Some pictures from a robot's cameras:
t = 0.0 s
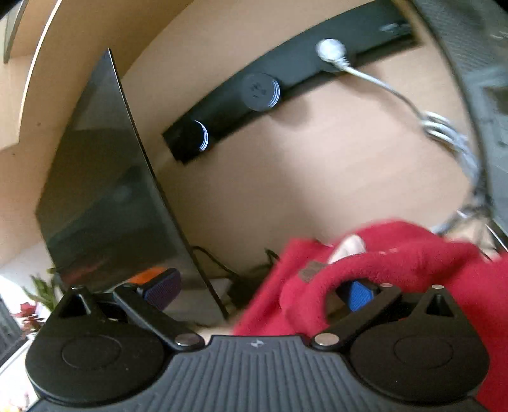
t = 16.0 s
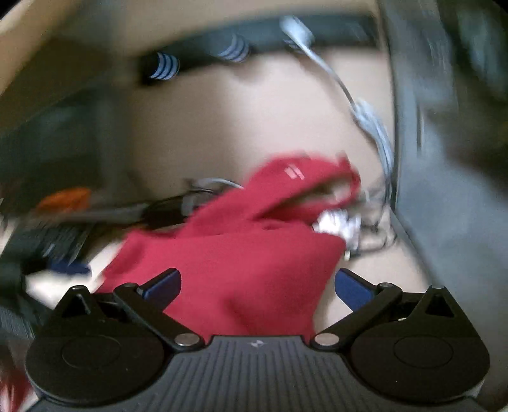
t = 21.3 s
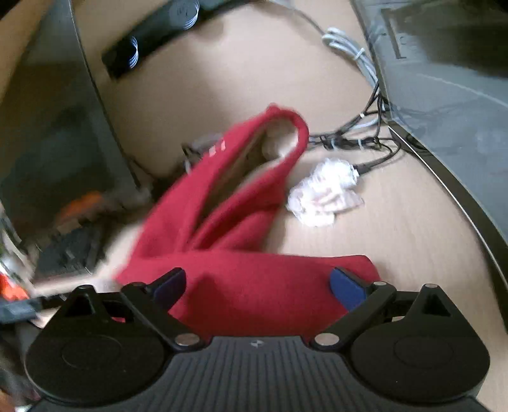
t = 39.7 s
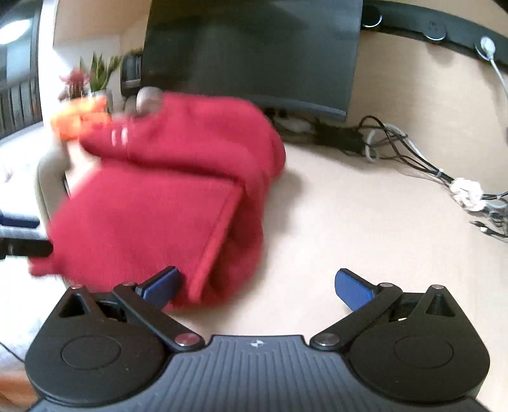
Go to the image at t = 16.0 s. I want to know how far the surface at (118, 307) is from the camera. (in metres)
0.076 m
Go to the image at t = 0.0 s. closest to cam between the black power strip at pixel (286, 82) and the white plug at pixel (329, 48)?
the white plug
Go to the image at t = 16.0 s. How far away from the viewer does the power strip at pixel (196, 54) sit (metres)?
0.344 m
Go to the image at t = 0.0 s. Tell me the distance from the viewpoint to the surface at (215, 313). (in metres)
0.283 m
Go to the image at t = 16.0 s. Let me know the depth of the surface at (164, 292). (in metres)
0.103 m
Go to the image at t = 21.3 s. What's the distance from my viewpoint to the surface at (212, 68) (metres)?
0.407 m
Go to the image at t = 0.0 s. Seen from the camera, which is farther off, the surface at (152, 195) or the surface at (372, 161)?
the surface at (372, 161)
